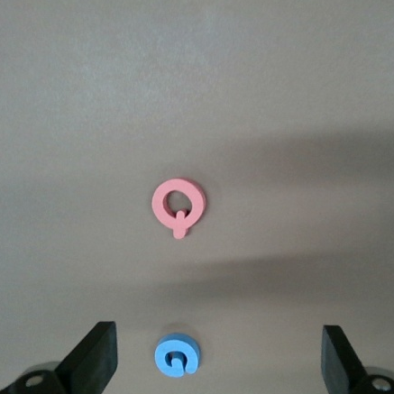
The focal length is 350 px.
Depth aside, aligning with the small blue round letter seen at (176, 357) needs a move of 1.5 in left and 2.1 in down.
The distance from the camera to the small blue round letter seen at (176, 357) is 9.9 in.
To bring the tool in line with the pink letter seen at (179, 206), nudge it left.
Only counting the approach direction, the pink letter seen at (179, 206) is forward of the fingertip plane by 2.7 in.
